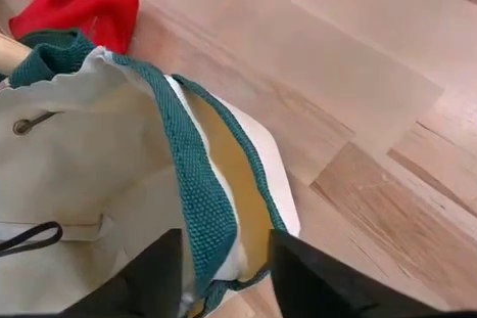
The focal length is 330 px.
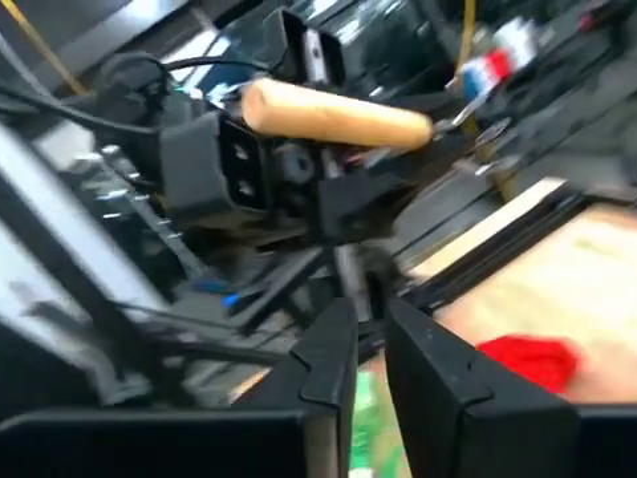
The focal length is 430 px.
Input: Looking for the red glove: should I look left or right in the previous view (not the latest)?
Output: left
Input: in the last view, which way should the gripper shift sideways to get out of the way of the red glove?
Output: left
